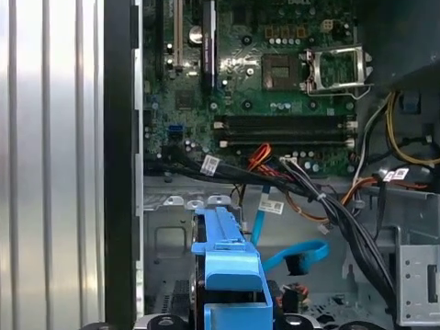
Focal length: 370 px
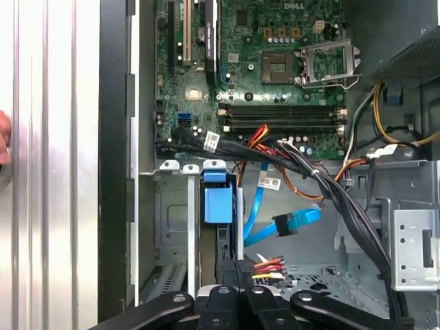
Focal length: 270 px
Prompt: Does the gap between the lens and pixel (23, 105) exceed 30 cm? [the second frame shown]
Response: yes

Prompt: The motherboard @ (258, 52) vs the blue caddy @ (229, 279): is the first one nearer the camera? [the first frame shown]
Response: no

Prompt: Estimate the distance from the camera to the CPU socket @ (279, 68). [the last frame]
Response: 35.4 cm

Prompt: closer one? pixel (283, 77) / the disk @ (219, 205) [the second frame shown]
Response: the disk @ (219, 205)

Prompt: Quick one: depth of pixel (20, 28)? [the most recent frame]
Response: 37.3 cm

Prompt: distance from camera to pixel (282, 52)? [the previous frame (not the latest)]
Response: 42.1 cm

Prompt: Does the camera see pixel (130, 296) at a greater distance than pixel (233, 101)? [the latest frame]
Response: no

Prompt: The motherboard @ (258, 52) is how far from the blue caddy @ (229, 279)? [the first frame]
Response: 34.7 cm

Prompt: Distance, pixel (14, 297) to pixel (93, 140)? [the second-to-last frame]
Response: 20.9 cm

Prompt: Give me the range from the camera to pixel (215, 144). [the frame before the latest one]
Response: 41.4 cm

